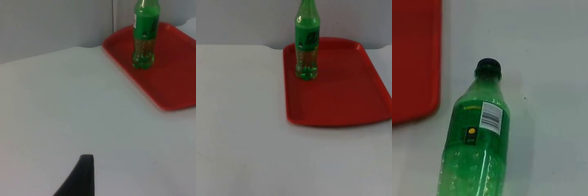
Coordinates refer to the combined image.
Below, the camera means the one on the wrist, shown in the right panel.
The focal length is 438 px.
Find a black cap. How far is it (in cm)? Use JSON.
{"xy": [488, 68], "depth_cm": 50.4}
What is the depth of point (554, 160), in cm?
47.3
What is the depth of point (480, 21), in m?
0.624
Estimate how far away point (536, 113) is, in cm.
51.5
